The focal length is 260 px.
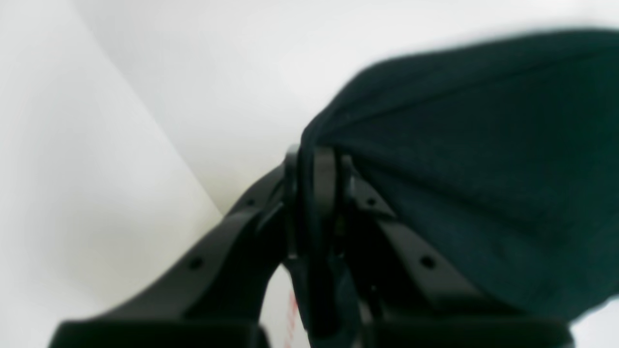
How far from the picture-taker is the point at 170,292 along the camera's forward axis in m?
0.055

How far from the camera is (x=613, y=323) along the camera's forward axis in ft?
1.275

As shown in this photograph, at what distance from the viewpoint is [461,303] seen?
0.052 metres
